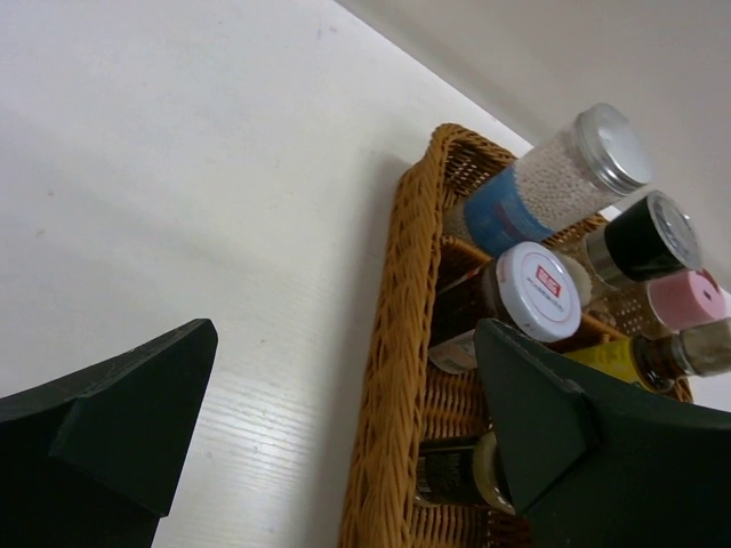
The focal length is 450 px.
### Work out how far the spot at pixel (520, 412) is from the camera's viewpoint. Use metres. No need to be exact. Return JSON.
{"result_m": 0.11}

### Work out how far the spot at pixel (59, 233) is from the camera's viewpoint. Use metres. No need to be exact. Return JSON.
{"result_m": 0.23}

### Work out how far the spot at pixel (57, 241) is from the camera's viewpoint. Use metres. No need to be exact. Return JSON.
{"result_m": 0.23}

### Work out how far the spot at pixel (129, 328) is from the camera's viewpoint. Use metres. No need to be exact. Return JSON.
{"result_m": 0.23}

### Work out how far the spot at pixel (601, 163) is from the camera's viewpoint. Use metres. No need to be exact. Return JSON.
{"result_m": 0.26}

